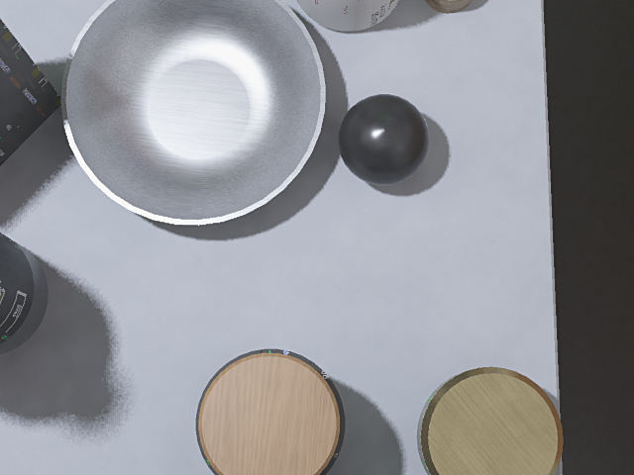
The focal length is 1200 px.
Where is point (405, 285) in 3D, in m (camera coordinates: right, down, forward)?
(0.056, 0.030, 0.760)

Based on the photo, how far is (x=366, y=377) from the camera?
75.1 cm

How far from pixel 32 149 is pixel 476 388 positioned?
0.320 metres

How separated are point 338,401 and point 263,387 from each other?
4.6cm

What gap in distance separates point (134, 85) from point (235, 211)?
11.6cm

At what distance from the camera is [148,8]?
76.3 cm

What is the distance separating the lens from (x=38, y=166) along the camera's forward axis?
77.0 centimetres

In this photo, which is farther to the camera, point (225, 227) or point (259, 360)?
point (225, 227)

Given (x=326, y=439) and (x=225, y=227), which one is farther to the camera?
(x=225, y=227)

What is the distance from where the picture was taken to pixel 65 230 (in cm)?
76.4

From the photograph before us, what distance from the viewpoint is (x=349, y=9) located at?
29.03 inches

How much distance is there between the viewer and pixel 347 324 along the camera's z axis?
29.77 inches

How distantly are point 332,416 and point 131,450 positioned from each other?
16.0 cm

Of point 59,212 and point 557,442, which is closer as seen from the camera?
point 557,442

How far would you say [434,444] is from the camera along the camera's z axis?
711 millimetres

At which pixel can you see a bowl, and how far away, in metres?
(193, 105), 0.773 metres

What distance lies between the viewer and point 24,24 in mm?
785

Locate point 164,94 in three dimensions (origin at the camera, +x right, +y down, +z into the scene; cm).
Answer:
(-9.8, -9.2, 77.4)
